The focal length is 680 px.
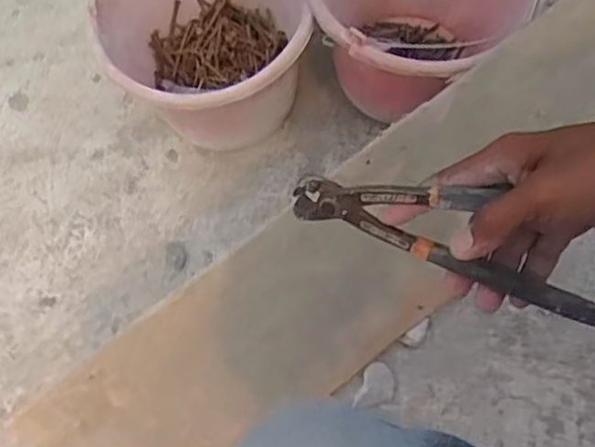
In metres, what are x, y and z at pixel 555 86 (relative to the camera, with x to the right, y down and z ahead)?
(0.254, -0.133, 0.688)

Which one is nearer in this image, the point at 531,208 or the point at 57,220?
the point at 531,208

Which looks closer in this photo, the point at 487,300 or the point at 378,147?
the point at 487,300

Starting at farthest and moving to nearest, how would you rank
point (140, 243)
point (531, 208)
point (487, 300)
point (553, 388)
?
point (140, 243), point (553, 388), point (487, 300), point (531, 208)

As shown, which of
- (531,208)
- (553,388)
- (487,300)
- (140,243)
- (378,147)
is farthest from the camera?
(140,243)

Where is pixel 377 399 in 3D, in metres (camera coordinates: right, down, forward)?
(0.079, 0.176, 0.666)

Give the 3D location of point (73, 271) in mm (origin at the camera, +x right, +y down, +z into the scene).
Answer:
(-251, 55, 763)

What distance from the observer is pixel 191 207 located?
2.604 ft

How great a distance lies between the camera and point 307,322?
64.2 cm

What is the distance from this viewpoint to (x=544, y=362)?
68.8 cm

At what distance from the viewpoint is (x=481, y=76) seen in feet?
2.12

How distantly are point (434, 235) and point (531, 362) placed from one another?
0.679 ft

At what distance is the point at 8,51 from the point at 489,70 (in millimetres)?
606

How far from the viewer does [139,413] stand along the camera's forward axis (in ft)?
1.89

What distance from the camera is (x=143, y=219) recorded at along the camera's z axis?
78.9cm

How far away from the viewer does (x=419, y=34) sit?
2.906 feet

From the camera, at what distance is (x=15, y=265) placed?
0.78 m

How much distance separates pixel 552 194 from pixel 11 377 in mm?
590

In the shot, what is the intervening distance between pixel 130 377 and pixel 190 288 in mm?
90

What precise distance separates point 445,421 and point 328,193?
30.8 centimetres

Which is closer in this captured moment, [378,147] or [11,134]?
[378,147]

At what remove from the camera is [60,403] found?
53.9cm

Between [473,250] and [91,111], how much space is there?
1.900 ft
